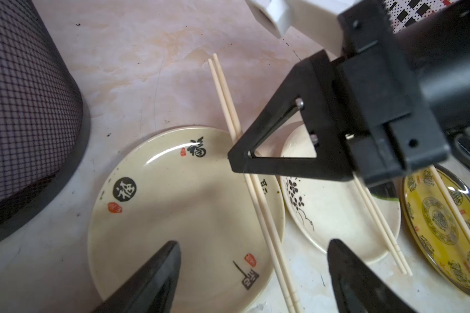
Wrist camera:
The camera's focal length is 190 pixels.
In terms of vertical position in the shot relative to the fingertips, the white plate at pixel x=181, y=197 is further up.
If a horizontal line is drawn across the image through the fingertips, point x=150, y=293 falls below it.
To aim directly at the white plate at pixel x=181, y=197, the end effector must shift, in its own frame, down.
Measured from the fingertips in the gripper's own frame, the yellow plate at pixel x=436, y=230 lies 0.228 metres to the right, 0.110 metres down and 0.101 metres forward.
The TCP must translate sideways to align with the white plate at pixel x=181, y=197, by 0.063 metres to the left.
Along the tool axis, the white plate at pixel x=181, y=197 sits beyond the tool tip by 0.067 metres.
